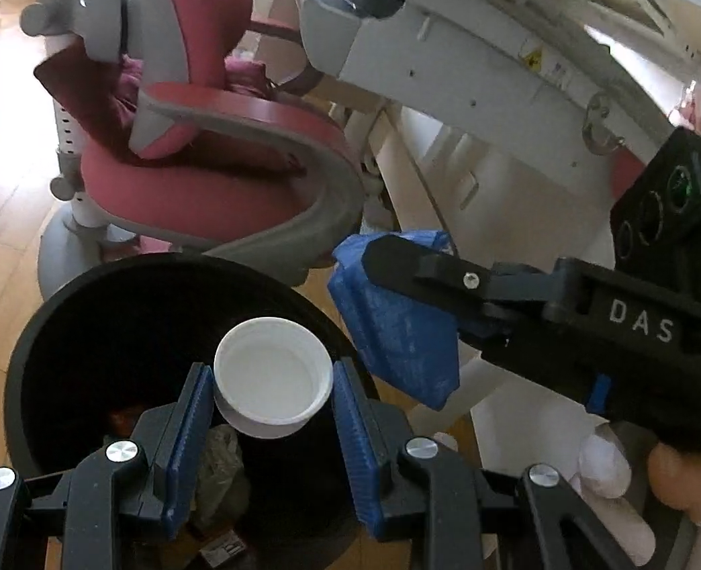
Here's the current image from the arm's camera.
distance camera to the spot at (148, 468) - 7 cm.
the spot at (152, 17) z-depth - 31 cm.
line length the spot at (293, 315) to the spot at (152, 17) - 33 cm.
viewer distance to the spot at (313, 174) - 44 cm.
